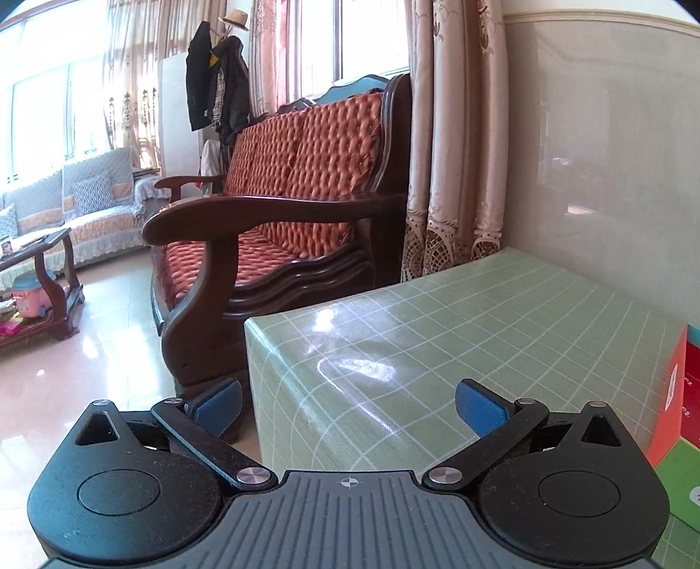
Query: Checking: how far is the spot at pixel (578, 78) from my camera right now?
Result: 38.3 centimetres
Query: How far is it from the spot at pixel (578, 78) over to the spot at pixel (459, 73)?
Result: 23.9 centimetres
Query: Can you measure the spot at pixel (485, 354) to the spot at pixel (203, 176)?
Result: 203.5 centimetres
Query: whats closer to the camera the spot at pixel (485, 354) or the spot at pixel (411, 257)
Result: the spot at pixel (485, 354)
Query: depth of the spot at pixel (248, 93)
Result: 160.5 centimetres
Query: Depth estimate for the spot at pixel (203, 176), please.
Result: 180.6 centimetres
